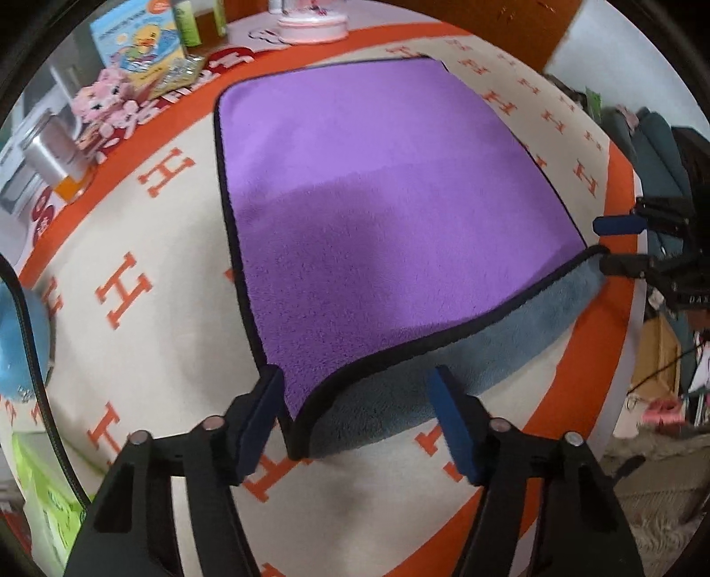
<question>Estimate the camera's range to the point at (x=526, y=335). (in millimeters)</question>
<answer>Close to 149 millimeters.</answer>
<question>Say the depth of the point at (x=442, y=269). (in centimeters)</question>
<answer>16.5 centimeters.</answer>
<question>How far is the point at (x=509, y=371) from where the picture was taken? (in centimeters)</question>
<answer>That's 14.4 centimeters.</answer>
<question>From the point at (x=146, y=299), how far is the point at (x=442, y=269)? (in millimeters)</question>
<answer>Around 197 millimeters.</answer>
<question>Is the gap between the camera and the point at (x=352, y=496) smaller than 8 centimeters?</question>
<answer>no</answer>
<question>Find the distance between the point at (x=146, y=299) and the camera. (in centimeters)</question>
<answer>Looks like 14.6 centimeters.</answer>
